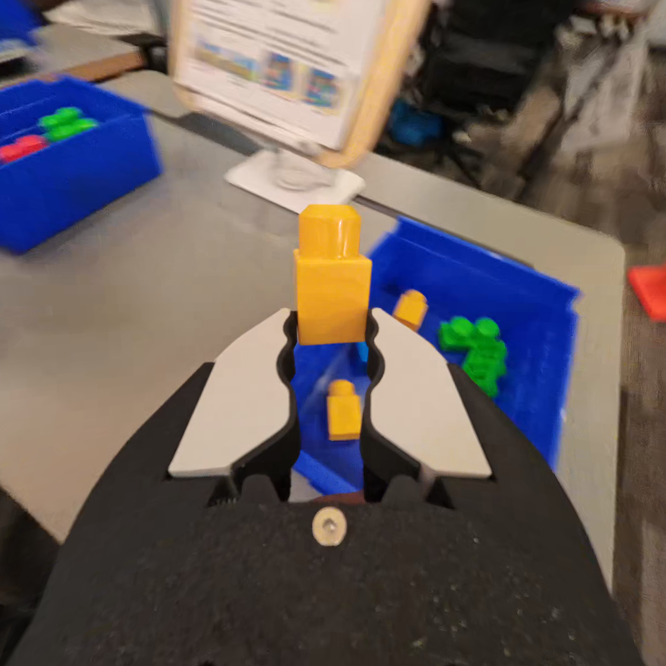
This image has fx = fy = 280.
Let me know the depth of the surface at (384, 361). Use meters. Roughly is fine. -> 0.09 m.
depth of the surface at (493, 20)
Use meters. Roughly is fine. -> 1.18 m.
Depth estimate for the surface at (101, 129), please. Use meters. Roughly is fine. -> 0.41 m.
What's the range from the camera to the surface at (414, 351) (meters)? Roughly is fine. -> 0.10 m.
Work out whether the surface at (432, 126) or the surface at (1, 497) is the more distant one. -> The surface at (432, 126).
What depth does the camera see the surface at (658, 131) at (meters)? Roughly is fine. -> 2.46 m.
